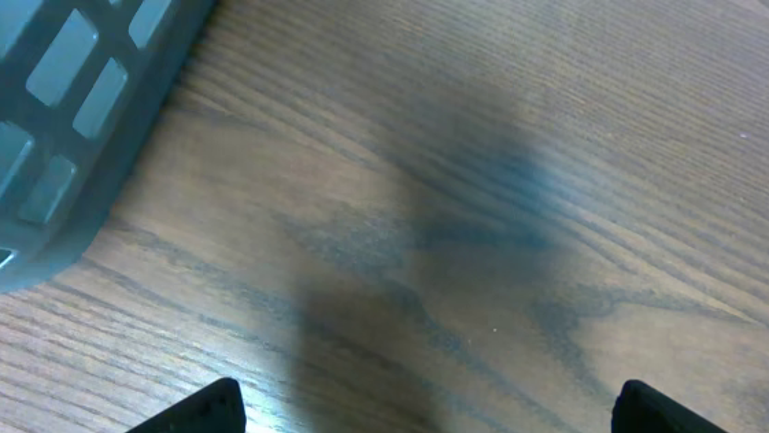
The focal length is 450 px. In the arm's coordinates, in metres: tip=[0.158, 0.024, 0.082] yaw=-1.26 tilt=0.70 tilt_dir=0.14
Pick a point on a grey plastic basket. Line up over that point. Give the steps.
Grey plastic basket: at (82, 55)
Going straight down, the gripper lands at: (389, 379)
Gap right in the image: about -0.099 m
Gap up in the image: about 0.095 m
Image right, in the arm's axes = (cos(yaw), sin(yaw)) = (cos(-1.26), sin(-1.26)) = (0.306, -0.952)
Image up, in the arm's axes = (-sin(yaw), cos(yaw)) = (0.952, 0.306)
Move = gap right * image right + gap up * image up = -0.099 * (0.306, -0.952) + 0.095 * (0.952, 0.306) = (0.060, 0.123) m
New position = tip + move = (0.158, 0.024) + (0.060, 0.123) = (0.218, 0.147) m
Distance to move = sqrt(0.060^2 + 0.123^2) = 0.137 m
Lined up already (within 0.02 m)? 0.137 >= 0.02, so no
